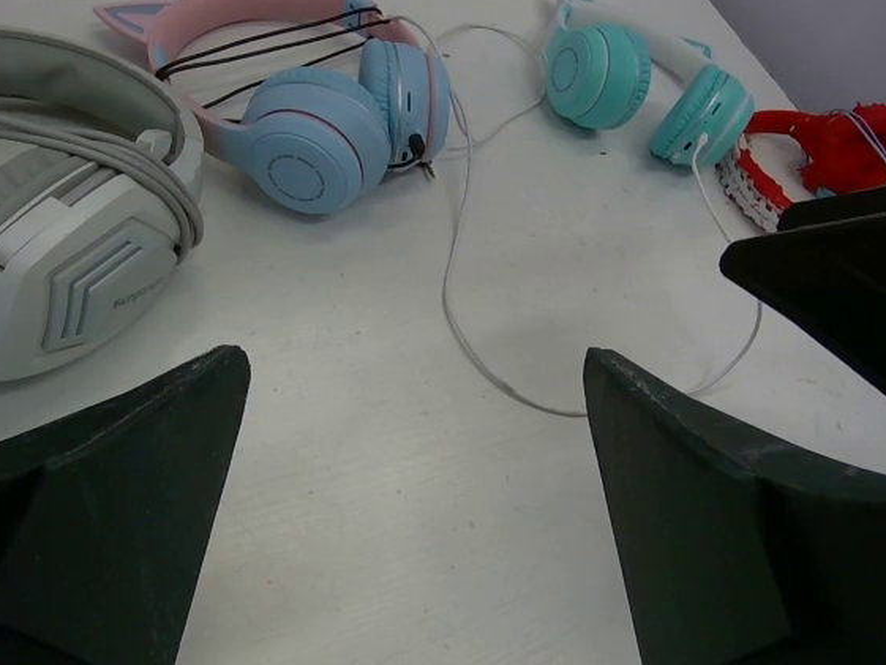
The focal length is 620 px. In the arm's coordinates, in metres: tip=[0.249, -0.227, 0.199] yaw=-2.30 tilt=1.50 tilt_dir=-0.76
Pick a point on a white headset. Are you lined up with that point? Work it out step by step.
White headset: at (62, 247)
Spot straight below the gripper: (296, 536)
Offset right in the picture ≈ -0.111 m
Offset up in the picture ≈ 0.072 m
Picture right, in the arm's axes = (cos(yaw), sin(yaw)) = (cos(-2.30), sin(-2.30)) = (-0.666, -0.746)
Picture up, in the arm's axes = (-sin(yaw), cos(yaw)) = (0.746, -0.666)
Move = offset right × picture right + offset up × picture up = -0.111 × (-0.666, -0.746) + 0.072 × (0.746, -0.666) = (0.128, 0.035) m
Goal = tip + move = (0.249, -0.227) + (0.128, 0.035) = (0.377, -0.192) m
Length of the move = √(0.128² + 0.035²) = 0.133 m
Lined up (within 0.02 m)? 0.133 ≥ 0.02, so no
